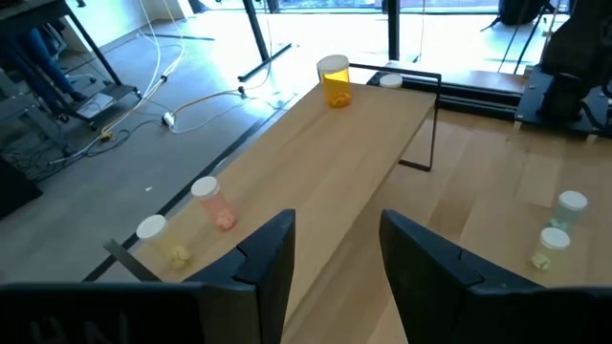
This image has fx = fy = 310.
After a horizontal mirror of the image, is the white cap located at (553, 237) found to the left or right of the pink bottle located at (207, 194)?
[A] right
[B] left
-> [B]
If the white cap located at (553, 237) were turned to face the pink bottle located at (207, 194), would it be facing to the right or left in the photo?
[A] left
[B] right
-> [A]
